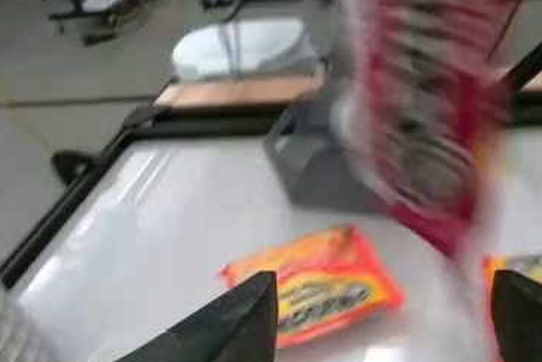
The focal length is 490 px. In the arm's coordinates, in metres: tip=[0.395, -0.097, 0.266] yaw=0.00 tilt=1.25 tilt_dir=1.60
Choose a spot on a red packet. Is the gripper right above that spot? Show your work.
Red packet: at (429, 84)
Spot straight below the gripper: (387, 299)
Offset right in the picture: about 0.010 m
Offset up in the picture: about 0.004 m
Picture right, in the arm's axes = (cos(yaw), sin(yaw)) = (cos(0.00), sin(0.00)) = (1.000, 0.000)
Picture up, in the arm's axes = (-sin(yaw), cos(yaw)) = (0.000, 1.000)
Move = offset right * picture right + offset up * picture up = 0.010 * (1.000, 0.000) + 0.004 * (0.000, 1.000) = (0.010, 0.004) m
Goal = tip + move = (0.395, -0.097) + (0.010, 0.004) = (0.405, -0.093) m
Length of the move = sqrt(0.010^2 + 0.004^2) = 0.011 m
Lined up (within 0.02 m)? 0.011 < 0.02, so yes
